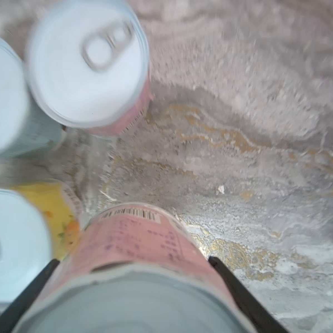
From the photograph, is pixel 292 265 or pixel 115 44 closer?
pixel 115 44

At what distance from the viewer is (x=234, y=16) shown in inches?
6.74

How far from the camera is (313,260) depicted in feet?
0.61

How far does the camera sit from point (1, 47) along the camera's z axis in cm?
9.8

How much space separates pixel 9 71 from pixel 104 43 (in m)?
0.06

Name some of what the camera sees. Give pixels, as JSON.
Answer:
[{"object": "pink-labelled can", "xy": [135, 239]}]

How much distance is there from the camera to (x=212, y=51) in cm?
17.0

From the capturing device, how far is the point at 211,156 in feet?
0.57

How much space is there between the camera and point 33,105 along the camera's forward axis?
0.345 ft

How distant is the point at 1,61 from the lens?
9.8 centimetres

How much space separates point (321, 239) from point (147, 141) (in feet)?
0.54

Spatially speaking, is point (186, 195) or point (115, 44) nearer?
point (115, 44)

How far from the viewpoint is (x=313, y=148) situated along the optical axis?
0.18m

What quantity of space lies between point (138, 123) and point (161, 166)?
42 millimetres

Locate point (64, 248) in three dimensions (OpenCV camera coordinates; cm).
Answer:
(-7.2, 5.4, 12.0)

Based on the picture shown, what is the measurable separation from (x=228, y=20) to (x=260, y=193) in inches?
5.56

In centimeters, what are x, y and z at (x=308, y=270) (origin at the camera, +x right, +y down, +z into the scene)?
(11.5, 8.2, 18.5)
